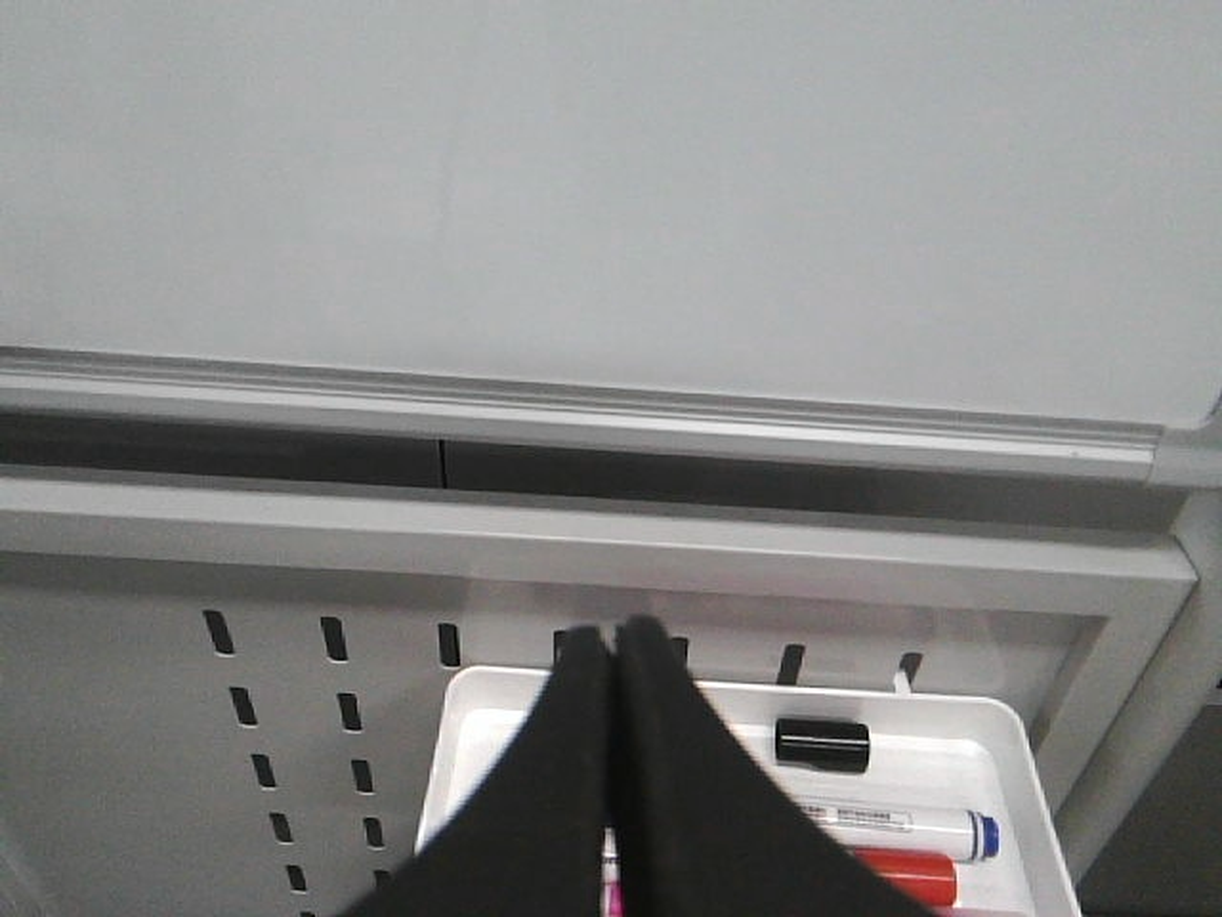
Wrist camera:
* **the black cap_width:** 1.9cm
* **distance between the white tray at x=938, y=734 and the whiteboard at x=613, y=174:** 23.7cm
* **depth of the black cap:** 33.2cm
